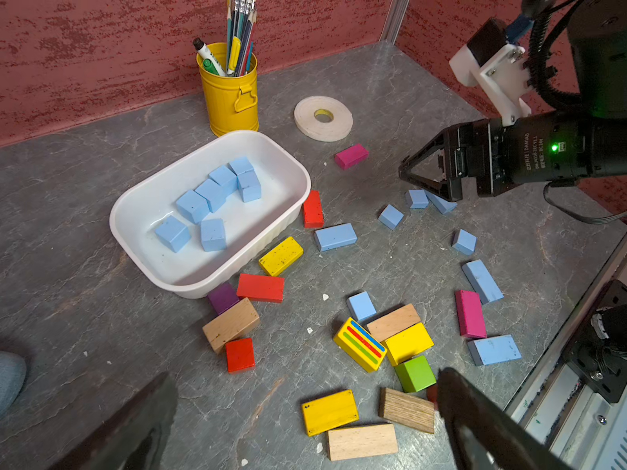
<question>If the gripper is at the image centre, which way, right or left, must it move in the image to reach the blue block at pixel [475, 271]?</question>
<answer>right</answer>
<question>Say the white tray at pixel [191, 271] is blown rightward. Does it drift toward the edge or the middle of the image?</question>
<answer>the middle</answer>
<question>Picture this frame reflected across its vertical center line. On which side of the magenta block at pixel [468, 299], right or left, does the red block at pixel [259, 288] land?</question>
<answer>right</answer>
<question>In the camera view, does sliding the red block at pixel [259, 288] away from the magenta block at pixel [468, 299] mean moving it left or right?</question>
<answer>left</answer>
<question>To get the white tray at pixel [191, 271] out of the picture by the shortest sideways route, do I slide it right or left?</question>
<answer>left</answer>
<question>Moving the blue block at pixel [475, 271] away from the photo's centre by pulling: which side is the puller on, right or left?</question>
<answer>right</answer>
